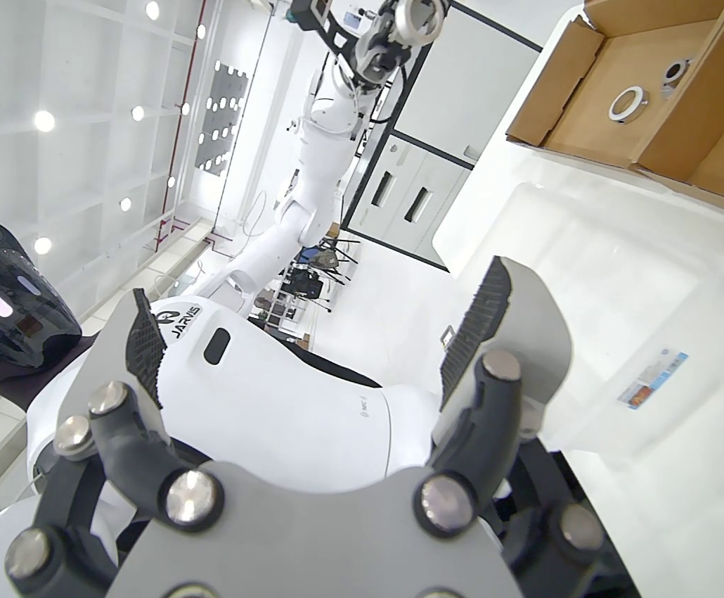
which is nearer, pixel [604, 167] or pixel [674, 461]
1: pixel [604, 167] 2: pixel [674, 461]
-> 2
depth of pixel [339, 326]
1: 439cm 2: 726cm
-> 1
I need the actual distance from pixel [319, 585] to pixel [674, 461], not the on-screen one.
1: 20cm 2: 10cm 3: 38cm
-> 3
